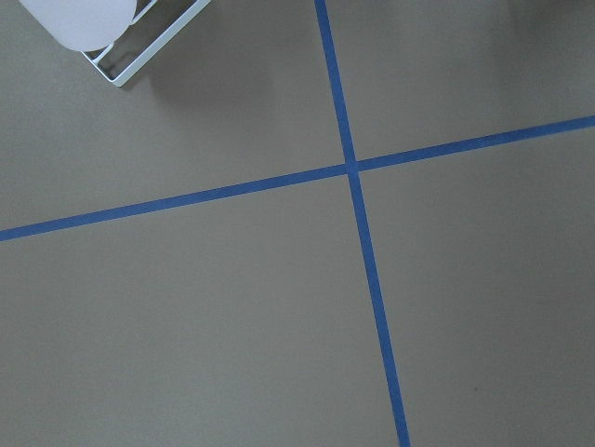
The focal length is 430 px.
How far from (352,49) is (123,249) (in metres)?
0.294

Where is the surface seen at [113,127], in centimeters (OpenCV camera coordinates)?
(-18.1, -9.7, 42.5)

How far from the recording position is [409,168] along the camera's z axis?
15.97 inches

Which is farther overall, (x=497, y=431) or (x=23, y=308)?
(x=23, y=308)

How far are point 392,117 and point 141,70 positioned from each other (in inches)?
9.79

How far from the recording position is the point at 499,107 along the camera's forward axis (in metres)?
0.400

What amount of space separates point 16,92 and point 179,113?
171 mm

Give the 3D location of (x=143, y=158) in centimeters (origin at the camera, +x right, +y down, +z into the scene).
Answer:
(-15.1, -6.5, 42.3)

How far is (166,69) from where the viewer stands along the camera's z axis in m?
0.422

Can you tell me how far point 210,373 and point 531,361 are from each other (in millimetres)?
301

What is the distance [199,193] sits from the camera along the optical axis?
0.419 metres

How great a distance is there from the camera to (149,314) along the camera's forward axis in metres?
0.422

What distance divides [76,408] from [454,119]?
18.13 inches

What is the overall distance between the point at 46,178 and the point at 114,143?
7.9cm

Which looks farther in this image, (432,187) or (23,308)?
(23,308)

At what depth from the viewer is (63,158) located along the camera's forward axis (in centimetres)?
42.9

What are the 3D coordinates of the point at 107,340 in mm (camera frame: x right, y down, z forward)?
(-187, 113, 425)

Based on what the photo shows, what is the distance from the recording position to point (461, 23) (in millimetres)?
403

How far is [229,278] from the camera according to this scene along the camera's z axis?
16.40 inches

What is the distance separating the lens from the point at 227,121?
418mm
